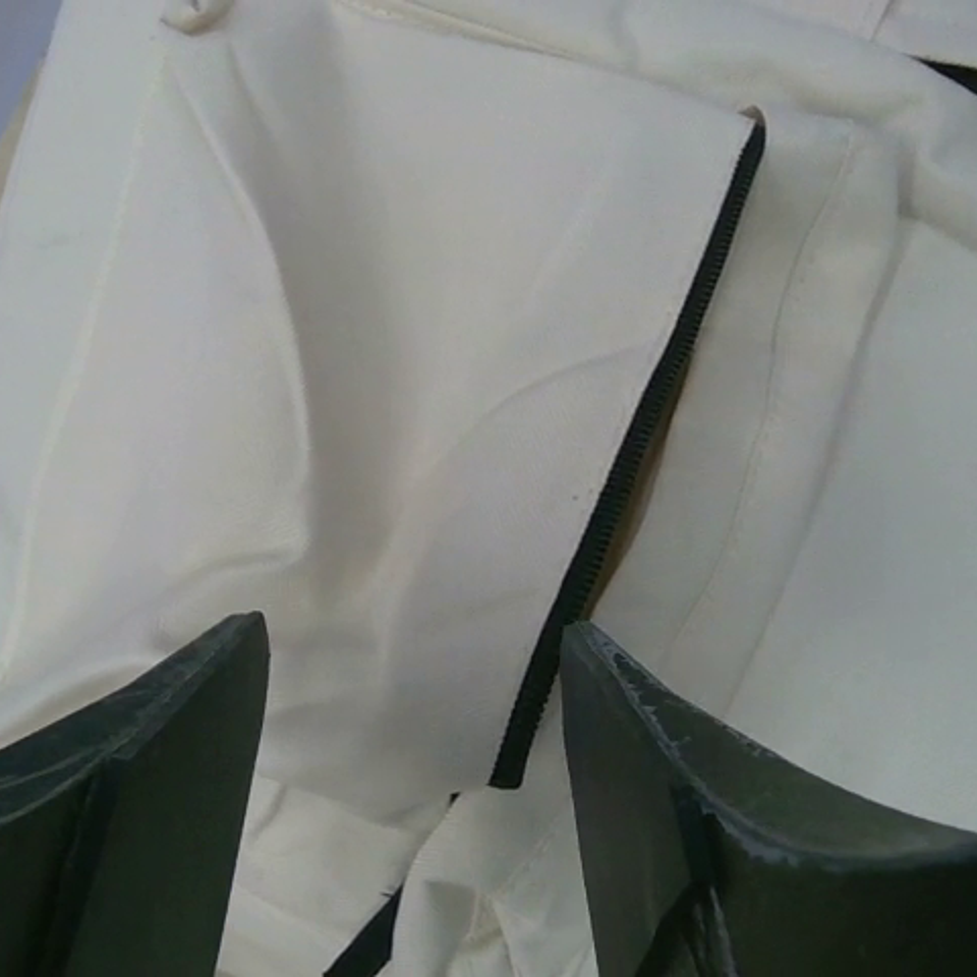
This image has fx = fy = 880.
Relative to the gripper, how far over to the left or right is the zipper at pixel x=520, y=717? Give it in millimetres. Right 19 millimetres.
